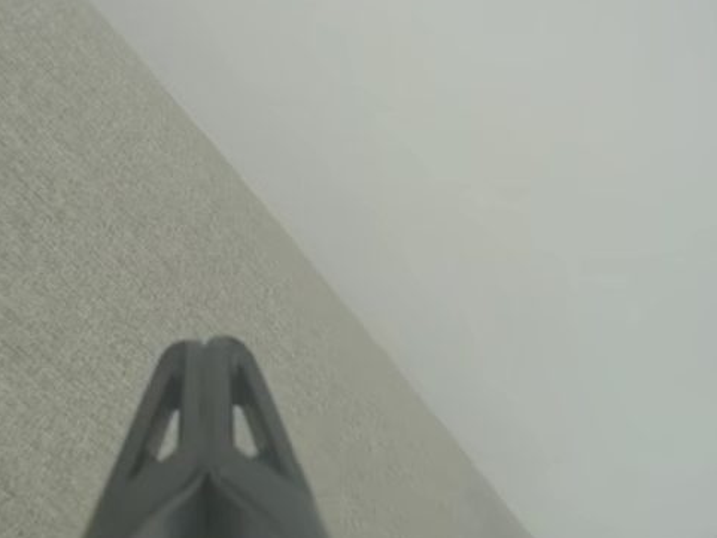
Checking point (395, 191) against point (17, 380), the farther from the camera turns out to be point (395, 191).
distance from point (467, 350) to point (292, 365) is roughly 427mm
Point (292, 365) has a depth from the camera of 351mm.
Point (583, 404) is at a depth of 788mm.
